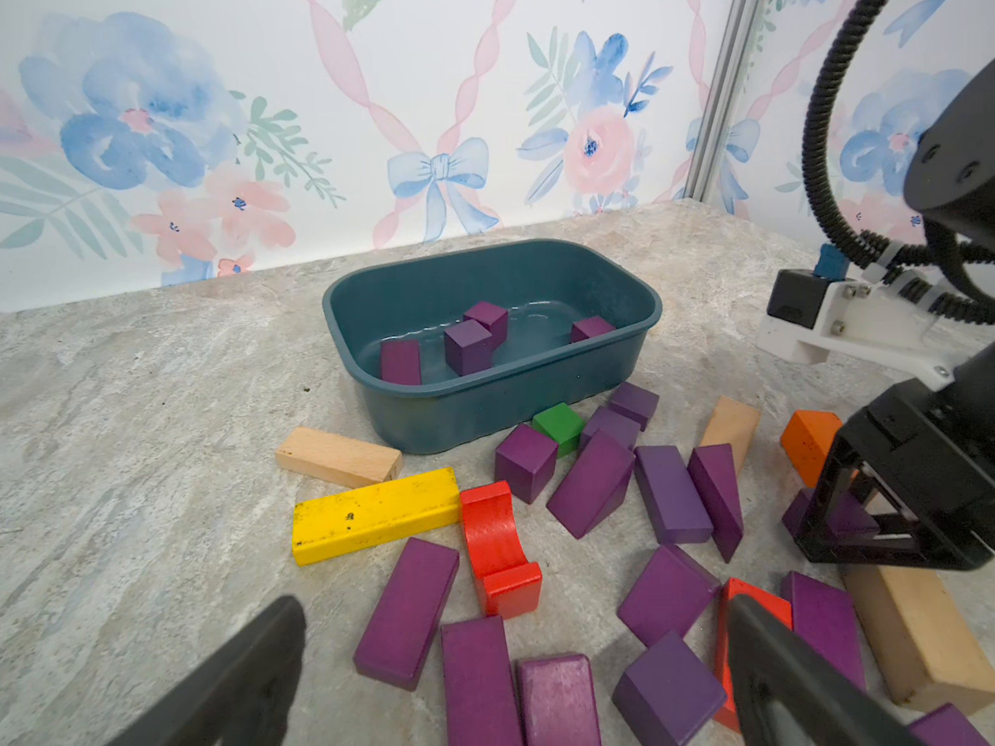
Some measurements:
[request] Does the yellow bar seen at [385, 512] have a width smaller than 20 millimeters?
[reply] No.
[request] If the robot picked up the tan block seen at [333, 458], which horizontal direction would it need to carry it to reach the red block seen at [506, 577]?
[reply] Right.
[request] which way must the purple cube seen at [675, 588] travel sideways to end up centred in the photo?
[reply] Left.
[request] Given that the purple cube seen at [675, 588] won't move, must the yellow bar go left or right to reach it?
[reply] Right.
